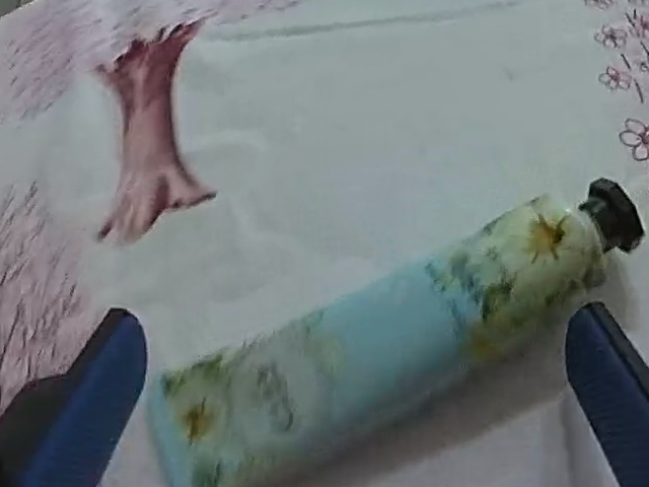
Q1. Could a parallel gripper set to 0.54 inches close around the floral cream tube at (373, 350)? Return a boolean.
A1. false

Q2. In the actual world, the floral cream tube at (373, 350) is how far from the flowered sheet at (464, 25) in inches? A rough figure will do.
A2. 4

